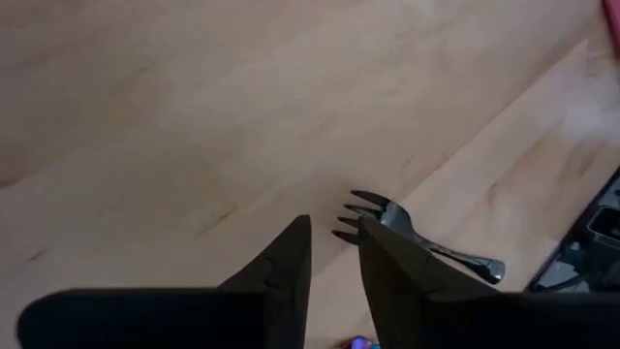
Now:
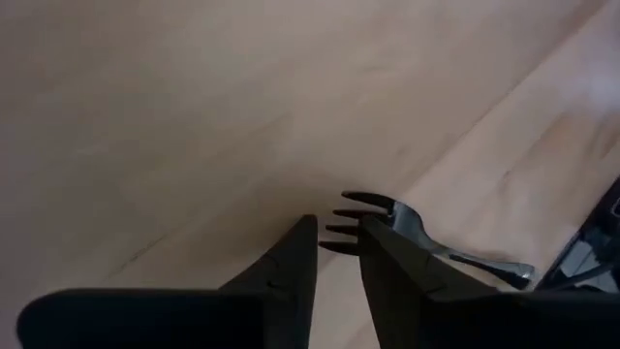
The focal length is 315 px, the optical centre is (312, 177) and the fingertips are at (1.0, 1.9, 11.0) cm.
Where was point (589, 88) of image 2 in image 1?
[565, 116]
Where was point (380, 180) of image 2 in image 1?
[387, 185]
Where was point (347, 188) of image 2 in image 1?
[357, 187]
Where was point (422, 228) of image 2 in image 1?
[411, 225]
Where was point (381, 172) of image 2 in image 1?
[388, 178]
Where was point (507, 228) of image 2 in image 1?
[492, 234]
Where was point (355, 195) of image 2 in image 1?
[361, 193]
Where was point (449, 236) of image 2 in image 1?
[439, 237]
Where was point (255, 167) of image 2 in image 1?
[299, 163]
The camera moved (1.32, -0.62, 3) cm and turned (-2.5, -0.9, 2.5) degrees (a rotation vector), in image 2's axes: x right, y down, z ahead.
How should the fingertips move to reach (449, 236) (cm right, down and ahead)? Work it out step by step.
Same point in image 1: (439, 237)
Lens distortion: small, but the parallax is too slight for a reliable depth
Depth ~ 17.0 cm
Right of the camera = (x - centre x) * depth / focal length = (449 - 312) * 17.0 / 315 = 7.4 cm
Down from the camera = (y - centre y) * depth / focal length = (236 - 177) * 17.0 / 315 = 3.2 cm
Offset = (right, down, depth) - fingertips = (7.4, 3.2, 17.0) - (1.0, 1.9, 11.0) = (6.4, 1.3, 6.0) cm
If I closed now, would that point be between the fingertips? no
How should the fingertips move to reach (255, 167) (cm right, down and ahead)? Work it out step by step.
Same point in image 1: (299, 163)
Lens distortion: small
Without the rotation = (299, 163) rotated by (2.5, 0.9, -2.5) degrees = (303, 150)
Parallax in x = 303 - 255 = 48 px
Pixels from centre = 303 - 312 = -9 px
Depth = (focal length * move right - pixels from centre * move ahead) / parallax = (315 * 1.32 - (-9) * 3) / 48 = (415.8 - (-27)) / 48 = 442.8 / 48 = 9.2 cm
Right of the camera = (x - centre x) * depth / focal length = (255 - 312) * 9.2 / 315 = -1.7 cm
Down from the camera = (y - centre y) * depth / focal length = (167 - 177) * 9.2 / 315 = -0.3 cm
Offset = (right, down, depth) - fingertips = (-1.7, -0.3, 9.2) - (1.0, 1.9, 11.0) = (-2.7, -2.2, -1.8) cm
If I closed now, would that point be between the fingertips? no
